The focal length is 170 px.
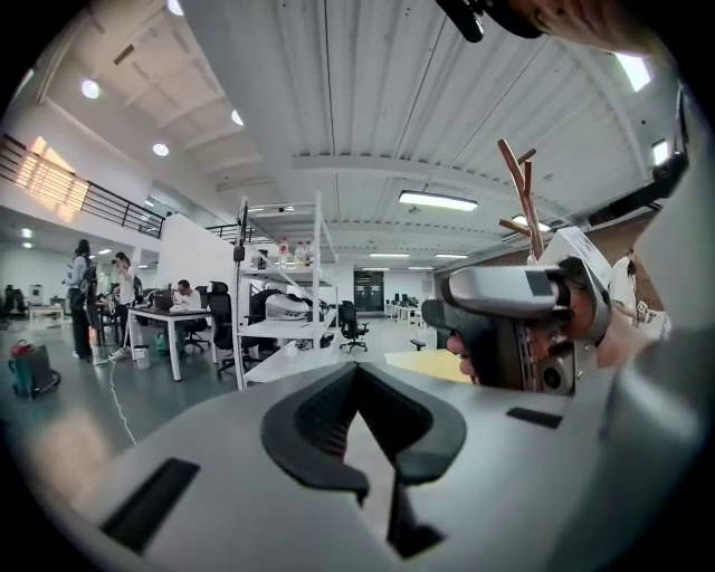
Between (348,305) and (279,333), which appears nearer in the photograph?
(279,333)

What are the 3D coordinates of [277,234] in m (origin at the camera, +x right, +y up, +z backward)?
(-0.772, 0.490, -1.496)

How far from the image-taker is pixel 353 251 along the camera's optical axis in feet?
16.553

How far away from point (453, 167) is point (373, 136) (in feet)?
3.893

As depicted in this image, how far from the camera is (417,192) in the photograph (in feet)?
6.540

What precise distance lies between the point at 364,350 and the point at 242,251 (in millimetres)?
3447

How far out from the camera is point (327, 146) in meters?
1.587

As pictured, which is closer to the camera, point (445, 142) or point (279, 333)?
point (279, 333)

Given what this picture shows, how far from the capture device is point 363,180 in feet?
7.379

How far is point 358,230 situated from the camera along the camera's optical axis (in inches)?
149.98

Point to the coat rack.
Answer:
[522, 190]

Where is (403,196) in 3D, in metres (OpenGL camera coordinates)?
(0.596, 1.172, -2.034)

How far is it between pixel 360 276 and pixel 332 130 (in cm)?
443.1

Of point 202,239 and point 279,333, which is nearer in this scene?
point 279,333

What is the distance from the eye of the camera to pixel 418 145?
155.7 centimetres

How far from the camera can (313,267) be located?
107.6 centimetres

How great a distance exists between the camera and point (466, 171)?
6.229 ft

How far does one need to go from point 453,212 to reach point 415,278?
2.962 m
